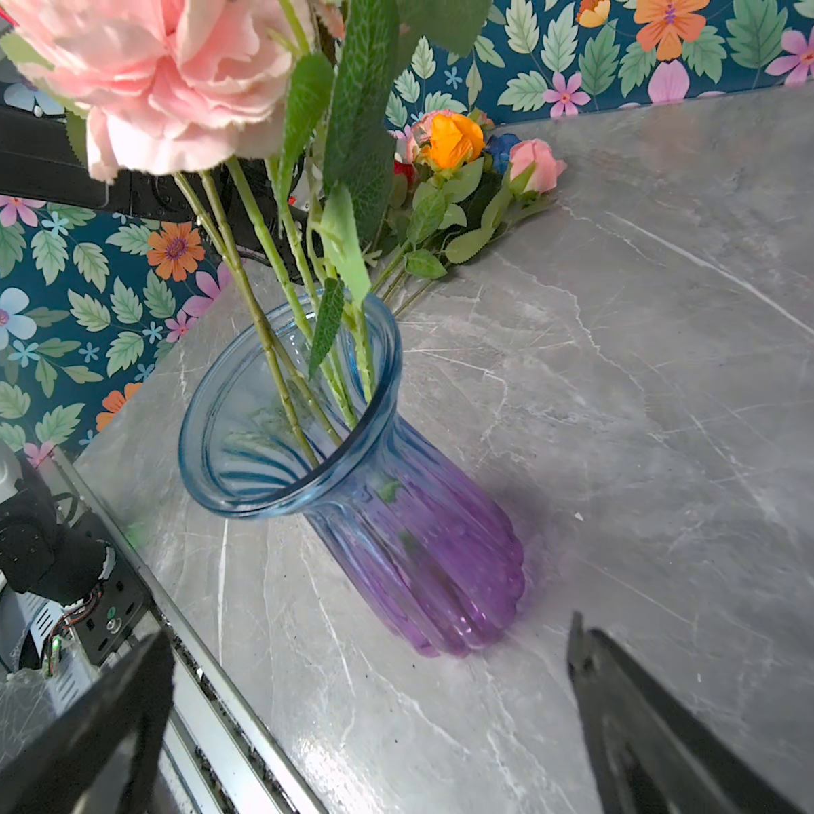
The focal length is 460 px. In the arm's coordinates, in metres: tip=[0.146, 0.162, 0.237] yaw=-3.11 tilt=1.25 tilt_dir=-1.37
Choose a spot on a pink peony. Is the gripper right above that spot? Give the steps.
Pink peony: at (175, 72)
Going straight down, the gripper lands at: (560, 767)
Error right in the image ≈ -0.006 m
Error up in the image ≈ 0.097 m
Image right, in the arm's axes = (cos(yaw), sin(yaw)) = (cos(-3.11), sin(-3.11)) = (-1.000, -0.032)
Image up, in the arm's axes = (-sin(yaw), cos(yaw)) = (0.032, -1.000)
Move = error right × image right + error up × image up = -0.006 × (-1.000, -0.032) + 0.097 × (0.032, -1.000) = (0.009, -0.097) m
Target = tip + move = (0.146, 0.162) + (0.009, -0.097) = (0.155, 0.065) m
Length of the move = √(0.009² + (-0.097)²) = 0.097 m
Lined up (within 0.02 m)? 0.097 ≥ 0.02, so no
